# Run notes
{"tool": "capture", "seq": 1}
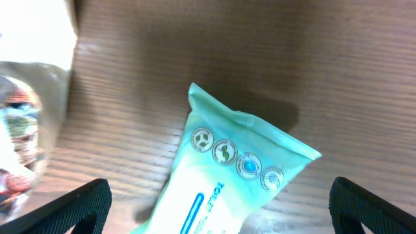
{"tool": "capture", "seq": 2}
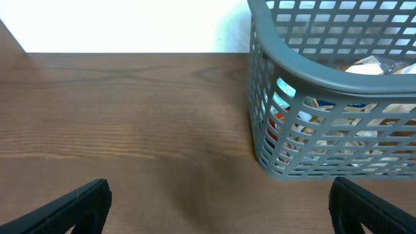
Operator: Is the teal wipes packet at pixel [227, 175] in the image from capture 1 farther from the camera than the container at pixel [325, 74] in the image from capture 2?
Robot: Nope.
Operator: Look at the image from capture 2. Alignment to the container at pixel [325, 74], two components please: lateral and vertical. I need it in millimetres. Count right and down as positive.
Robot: (83, -34)
